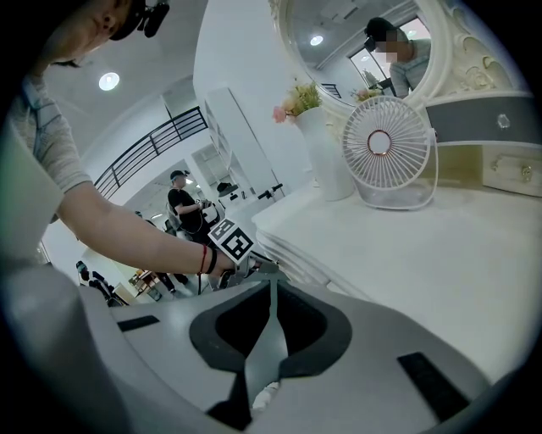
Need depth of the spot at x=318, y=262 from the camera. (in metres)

0.18

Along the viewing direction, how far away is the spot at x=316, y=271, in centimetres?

19

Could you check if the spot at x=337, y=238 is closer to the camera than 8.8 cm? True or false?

false

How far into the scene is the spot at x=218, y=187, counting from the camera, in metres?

2.72

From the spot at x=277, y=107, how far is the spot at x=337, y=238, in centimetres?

32

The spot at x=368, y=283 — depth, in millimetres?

110

